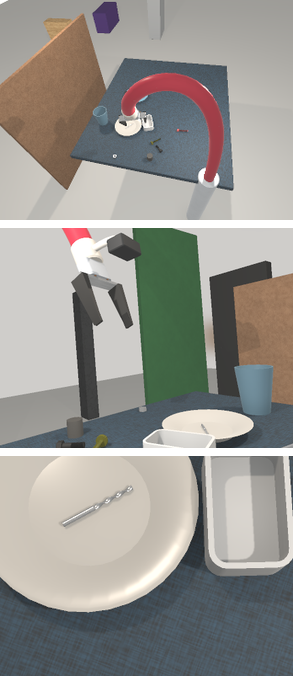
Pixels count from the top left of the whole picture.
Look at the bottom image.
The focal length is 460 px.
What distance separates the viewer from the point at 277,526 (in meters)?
0.322

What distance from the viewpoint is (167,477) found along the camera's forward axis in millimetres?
323

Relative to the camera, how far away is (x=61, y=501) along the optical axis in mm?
331

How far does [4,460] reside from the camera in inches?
12.89

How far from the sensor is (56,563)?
32.0cm

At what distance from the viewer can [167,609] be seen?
31.7 centimetres
